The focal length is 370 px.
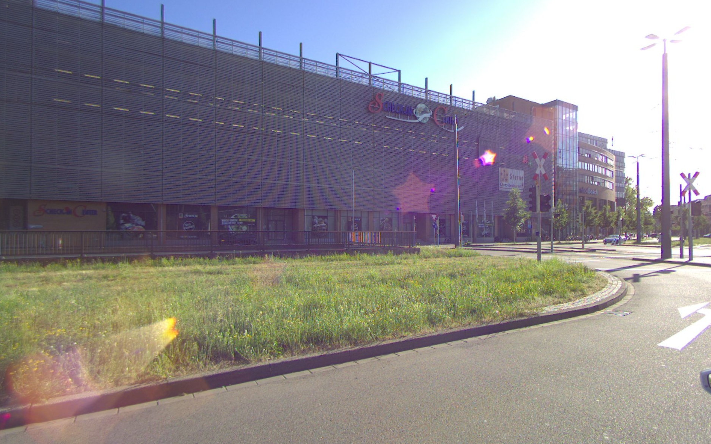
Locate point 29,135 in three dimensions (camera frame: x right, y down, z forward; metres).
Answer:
(-30.38, -7.74, 34.87)

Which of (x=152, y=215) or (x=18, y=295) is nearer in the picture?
(x=18, y=295)

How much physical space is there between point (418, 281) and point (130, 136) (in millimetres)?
39067

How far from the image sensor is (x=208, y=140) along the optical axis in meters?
42.4

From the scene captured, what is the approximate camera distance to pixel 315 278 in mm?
10418

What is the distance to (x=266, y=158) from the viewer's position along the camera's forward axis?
45.5m

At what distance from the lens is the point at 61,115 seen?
36.1 metres

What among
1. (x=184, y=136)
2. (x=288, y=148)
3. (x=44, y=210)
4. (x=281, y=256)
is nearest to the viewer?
(x=281, y=256)

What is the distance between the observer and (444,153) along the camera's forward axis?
60789 millimetres

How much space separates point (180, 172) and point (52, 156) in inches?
430

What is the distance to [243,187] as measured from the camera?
145 ft

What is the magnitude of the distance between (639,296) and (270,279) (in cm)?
925

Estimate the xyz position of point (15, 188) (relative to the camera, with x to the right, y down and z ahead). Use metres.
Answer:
(-30.89, -2.92, 34.02)

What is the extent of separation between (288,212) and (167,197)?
48.4 ft

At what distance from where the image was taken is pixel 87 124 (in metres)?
37.0

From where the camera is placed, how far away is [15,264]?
43.2 ft

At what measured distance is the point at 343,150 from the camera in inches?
2028

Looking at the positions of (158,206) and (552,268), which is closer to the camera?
(552,268)

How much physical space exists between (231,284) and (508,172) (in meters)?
67.4

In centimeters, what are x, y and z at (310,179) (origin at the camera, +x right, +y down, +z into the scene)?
(-591, -539, 4869)

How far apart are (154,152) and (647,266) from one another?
42.3 metres

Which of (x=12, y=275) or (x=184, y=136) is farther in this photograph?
(x=184, y=136)

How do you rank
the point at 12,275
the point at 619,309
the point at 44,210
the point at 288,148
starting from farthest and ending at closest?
the point at 288,148
the point at 44,210
the point at 12,275
the point at 619,309
